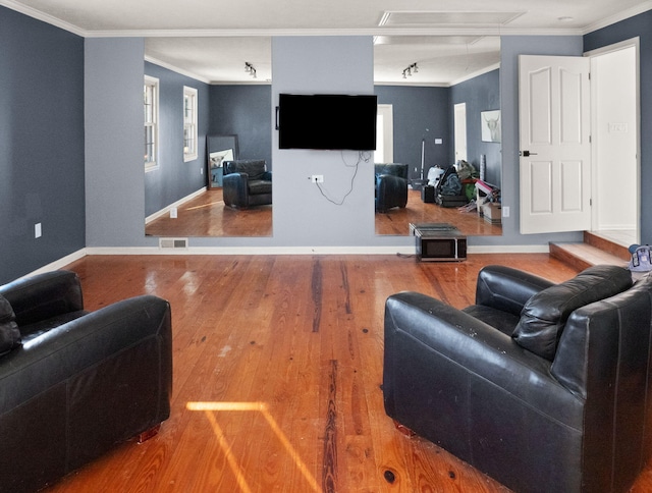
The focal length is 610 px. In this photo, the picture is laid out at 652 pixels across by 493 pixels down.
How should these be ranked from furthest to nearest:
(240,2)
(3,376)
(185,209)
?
(185,209), (240,2), (3,376)

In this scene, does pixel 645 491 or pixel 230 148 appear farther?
pixel 230 148

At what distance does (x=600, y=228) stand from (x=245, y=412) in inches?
210

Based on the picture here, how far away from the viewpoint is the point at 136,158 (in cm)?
685

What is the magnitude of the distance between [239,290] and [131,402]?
2.89 meters

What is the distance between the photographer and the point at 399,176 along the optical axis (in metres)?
7.14

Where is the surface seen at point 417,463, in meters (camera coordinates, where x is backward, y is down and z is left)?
(-2.32, 0.82, -0.34)

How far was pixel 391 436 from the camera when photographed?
2531mm

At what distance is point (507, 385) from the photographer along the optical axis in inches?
77.6

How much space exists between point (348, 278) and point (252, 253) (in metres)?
1.69

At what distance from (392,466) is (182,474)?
0.78 metres

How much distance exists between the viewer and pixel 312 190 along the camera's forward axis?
690 cm

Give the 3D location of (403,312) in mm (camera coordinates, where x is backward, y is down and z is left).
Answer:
(-2350, 252, -299)

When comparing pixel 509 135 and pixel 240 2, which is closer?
pixel 240 2

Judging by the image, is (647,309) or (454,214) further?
(454,214)

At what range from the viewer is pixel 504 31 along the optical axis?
6574 mm

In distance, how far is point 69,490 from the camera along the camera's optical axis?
6.98 ft

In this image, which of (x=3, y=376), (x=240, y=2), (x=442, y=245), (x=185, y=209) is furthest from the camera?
(x=185, y=209)

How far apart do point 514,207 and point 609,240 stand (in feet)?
3.60

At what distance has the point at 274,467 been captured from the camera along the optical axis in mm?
2299

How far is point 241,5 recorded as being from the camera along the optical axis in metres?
5.48

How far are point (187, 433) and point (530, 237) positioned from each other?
5.33m

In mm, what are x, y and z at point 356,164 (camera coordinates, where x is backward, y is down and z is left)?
(-6867, -919, -337)
